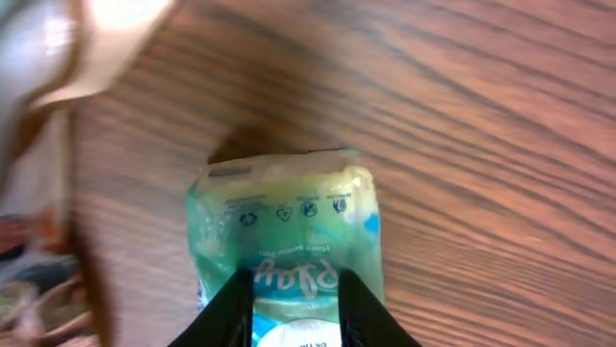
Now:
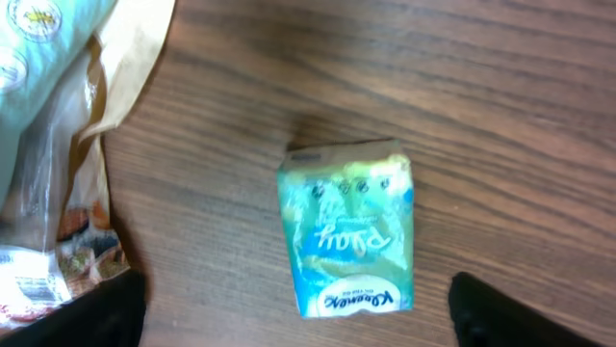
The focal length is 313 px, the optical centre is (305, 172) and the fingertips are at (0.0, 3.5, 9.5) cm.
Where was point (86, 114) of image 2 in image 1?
[45, 70]
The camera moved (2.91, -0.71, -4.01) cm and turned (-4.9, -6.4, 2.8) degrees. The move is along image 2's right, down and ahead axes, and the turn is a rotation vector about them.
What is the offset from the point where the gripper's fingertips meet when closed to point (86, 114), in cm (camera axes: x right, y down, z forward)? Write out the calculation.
In image 1: (45, 70)
Lens distortion: small
With the camera's turn undone = (45, 70) rotated by (4.9, 6.4, -2.8) degrees = (88, 61)
Parallax in y = 61 - 114 = -53 px
Pixels from centre = 61 - 172 = -111 px
Depth = (focal length * move down - pixels from centre * move ahead) / parallax = (313 * (-0.71) - (-111) * (-4.01)) / (-53) = (-222.23 - 445.11) / (-53) = -667.34 / (-53) = 12.6 cm
Right of the camera = (x - centre x) * depth / focal length = (86 - 305) * 12.6 / 313 = -8.8 cm
Down from the camera = (y - centre y) * depth / focal length = (114 - 172) * 12.6 / 313 = -2.3 cm
Offset = (right, down, depth) - fingertips = (-8.8, -2.3, 12.6) - (0.0, 3.5, 9.5) = (-8.8, -5.8, 3.1) cm
If I closed now, would that point be between the fingertips? no
